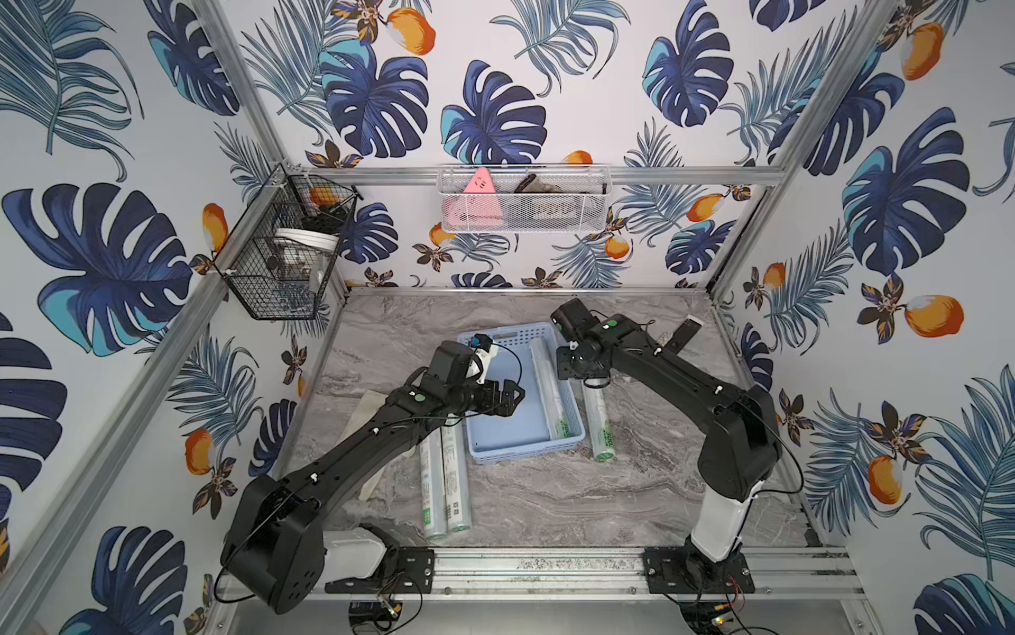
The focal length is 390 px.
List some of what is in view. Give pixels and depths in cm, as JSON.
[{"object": "white container in wire basket", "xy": [314, 256], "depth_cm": 81.8}]
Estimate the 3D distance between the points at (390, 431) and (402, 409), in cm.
4.6
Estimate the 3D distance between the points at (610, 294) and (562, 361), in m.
0.53
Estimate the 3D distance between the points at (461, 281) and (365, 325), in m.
0.33
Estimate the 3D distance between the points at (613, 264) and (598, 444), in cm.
58.1
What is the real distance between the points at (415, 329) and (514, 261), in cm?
35.9
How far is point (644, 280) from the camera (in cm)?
127.3
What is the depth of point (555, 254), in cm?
118.3
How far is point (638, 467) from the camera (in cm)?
89.4
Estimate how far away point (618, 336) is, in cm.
61.9
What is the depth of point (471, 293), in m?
1.29
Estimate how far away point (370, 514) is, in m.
0.83
